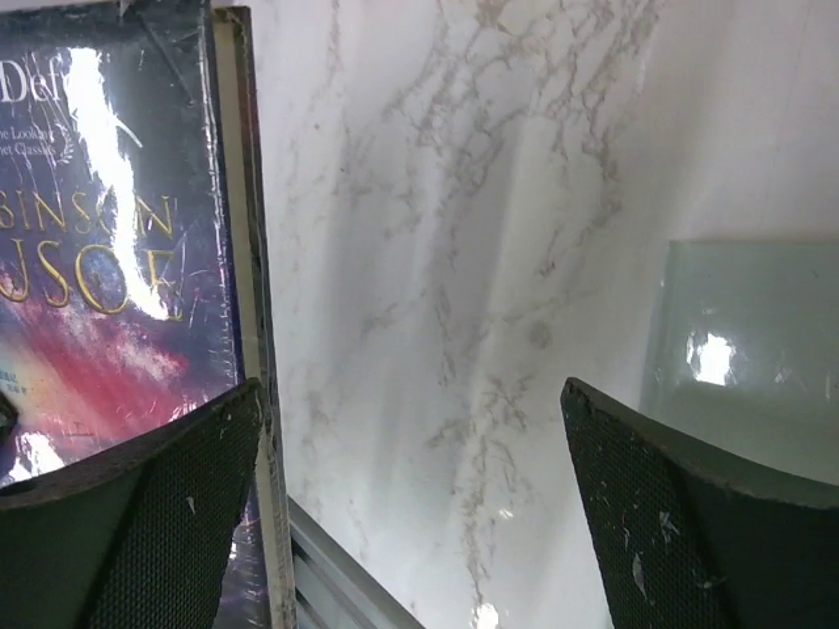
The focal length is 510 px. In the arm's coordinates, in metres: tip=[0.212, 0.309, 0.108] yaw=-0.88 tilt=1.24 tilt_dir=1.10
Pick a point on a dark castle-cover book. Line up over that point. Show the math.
Dark castle-cover book: at (121, 333)
Going straight down, the gripper lands at: (592, 392)
Error right in the image ≈ -0.055 m
Error up in the image ≈ 0.017 m
Image right, in the arm's axes = (cos(yaw), sin(yaw)) = (cos(-0.88), sin(-0.88)) = (0.637, -0.771)
Image up, in the arm's axes = (-sin(yaw), cos(yaw)) = (0.771, 0.637)
Move = error right * image right + error up * image up = -0.055 * (0.637, -0.771) + 0.017 * (0.771, 0.637) = (-0.022, 0.053) m
Goal = tip + move = (0.212, 0.309) + (-0.022, 0.053) = (0.190, 0.362) m
Length of the move = sqrt((-0.022)^2 + 0.053^2) = 0.057 m
Already lined up (within 0.02 m)? 0.057 >= 0.02, so no
